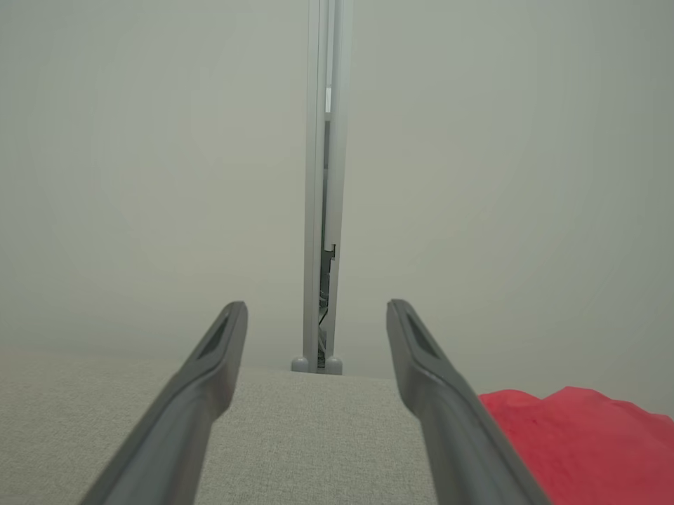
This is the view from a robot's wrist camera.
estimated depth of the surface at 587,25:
62.6cm
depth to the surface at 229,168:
69.3cm
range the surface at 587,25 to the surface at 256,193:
68.2cm
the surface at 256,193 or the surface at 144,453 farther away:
The surface at 256,193
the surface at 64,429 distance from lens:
32.7cm
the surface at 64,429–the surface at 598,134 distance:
92.3cm
